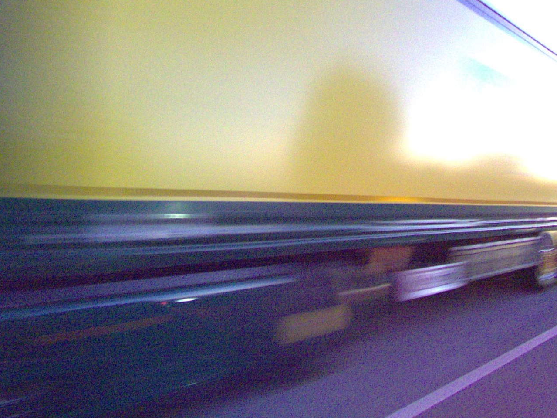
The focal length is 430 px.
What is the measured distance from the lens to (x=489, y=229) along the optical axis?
579 cm

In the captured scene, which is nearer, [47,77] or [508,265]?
[47,77]

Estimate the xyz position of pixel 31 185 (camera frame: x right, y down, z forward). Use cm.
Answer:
(-128, -12, 222)

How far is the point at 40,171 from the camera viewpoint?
220 cm

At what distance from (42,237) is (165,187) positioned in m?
0.71

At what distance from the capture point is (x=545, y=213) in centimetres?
710

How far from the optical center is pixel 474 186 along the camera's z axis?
214 inches

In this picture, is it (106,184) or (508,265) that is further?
(508,265)

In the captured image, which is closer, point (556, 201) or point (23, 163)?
point (23, 163)

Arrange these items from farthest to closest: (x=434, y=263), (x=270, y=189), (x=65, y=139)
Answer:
(x=434, y=263), (x=270, y=189), (x=65, y=139)

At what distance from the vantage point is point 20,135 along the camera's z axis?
2216mm

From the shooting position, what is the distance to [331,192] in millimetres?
3532

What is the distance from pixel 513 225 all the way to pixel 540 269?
5.85 feet

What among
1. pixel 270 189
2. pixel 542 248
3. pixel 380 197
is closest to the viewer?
pixel 270 189

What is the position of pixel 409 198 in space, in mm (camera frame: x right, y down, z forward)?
(1332, -98, 4401)

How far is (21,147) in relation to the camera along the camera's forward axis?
2216mm

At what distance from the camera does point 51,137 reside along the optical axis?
7.42 ft

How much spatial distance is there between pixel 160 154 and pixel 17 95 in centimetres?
79

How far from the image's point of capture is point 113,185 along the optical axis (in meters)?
2.40

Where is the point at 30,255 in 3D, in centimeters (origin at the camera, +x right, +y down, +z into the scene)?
(-127, 23, 220)

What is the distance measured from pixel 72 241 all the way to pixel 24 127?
2.02 feet

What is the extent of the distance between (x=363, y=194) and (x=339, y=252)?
26.5 inches

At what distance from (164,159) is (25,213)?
0.80 meters
